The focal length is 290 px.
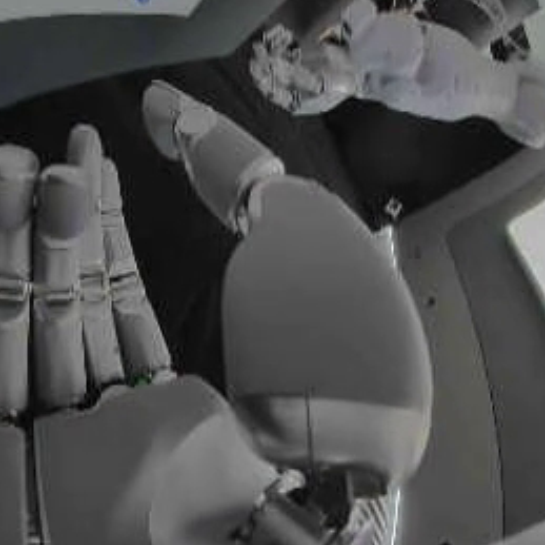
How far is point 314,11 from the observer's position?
120.9 cm

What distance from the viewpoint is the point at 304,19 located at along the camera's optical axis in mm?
1240

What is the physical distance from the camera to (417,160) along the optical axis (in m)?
3.479

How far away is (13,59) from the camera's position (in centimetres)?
15.1

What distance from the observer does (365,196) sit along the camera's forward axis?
3.874 m

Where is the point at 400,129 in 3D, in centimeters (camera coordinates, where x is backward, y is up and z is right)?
(-332.1, 134.1, 170.6)

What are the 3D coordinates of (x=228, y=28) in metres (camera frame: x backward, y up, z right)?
(-0.540, 0.444, -0.074)

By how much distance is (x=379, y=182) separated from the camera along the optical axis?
3743 millimetres

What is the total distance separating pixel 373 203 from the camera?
3917 mm

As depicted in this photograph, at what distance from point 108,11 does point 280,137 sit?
1.829 metres

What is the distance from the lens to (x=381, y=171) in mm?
3666

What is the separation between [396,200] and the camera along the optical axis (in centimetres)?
382.1

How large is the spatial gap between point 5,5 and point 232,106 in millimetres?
1428

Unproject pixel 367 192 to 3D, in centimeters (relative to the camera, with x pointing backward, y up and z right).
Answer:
(-385.7, 83.1, 134.4)
